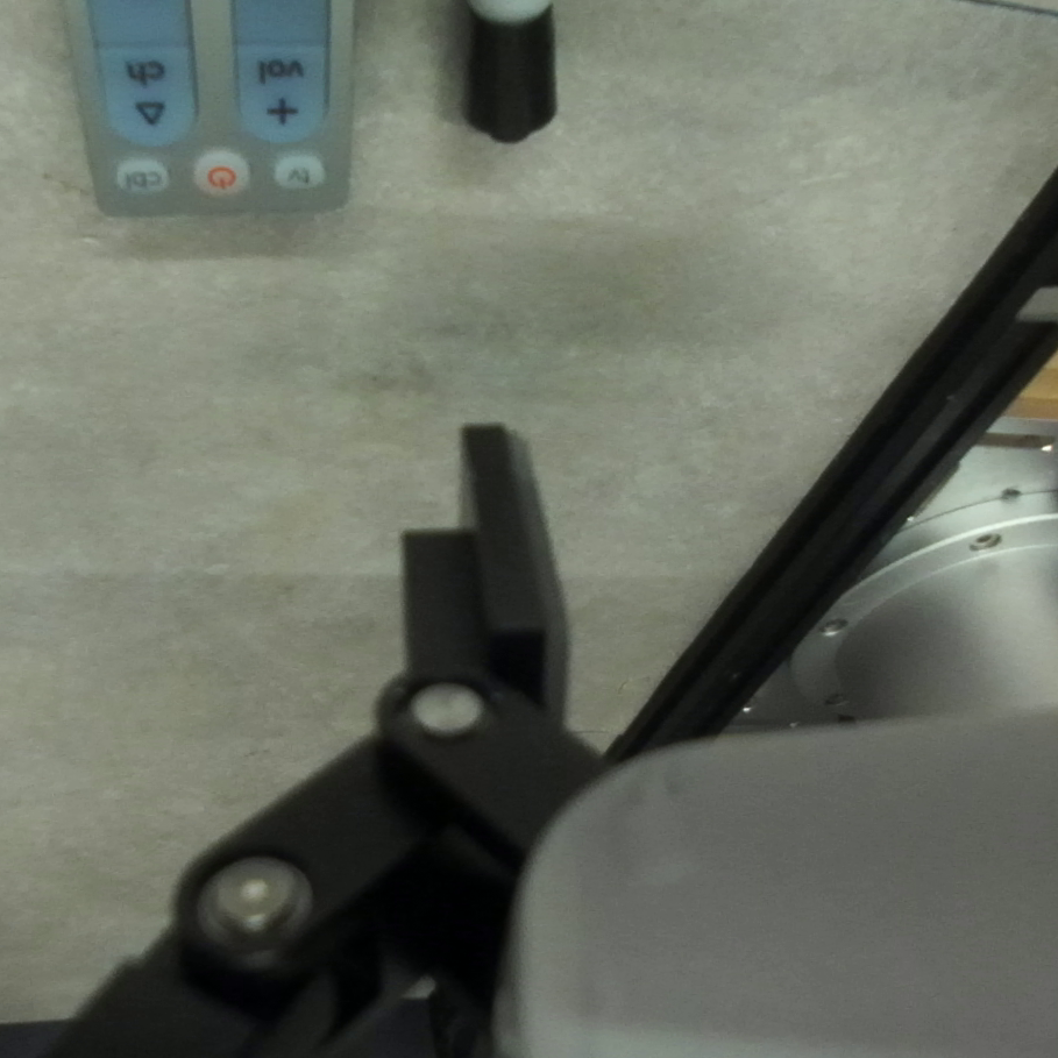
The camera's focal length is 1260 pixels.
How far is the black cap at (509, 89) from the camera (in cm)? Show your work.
Physical size ≈ 2.2 cm
Edges: (508, 23), (511, 141)
Apparent size = sqrt((511 - 508)^2 + (141 - 23)^2) = 118 px
Distance = focal length * physical size / apparent size = 1260 * 2.2 / 118 = 23.5 cm
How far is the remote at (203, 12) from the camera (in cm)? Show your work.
Physical size ≈ 4.6 cm
Edges: (65, 12), (353, 12)
Apparent size = 353 - 65 = 288 px
Distance = focal length * physical size / apparent size = 1260 * 4.6 / 288 = 20.1 cm
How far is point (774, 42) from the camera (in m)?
0.24
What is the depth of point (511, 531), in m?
0.12
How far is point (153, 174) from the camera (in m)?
0.23
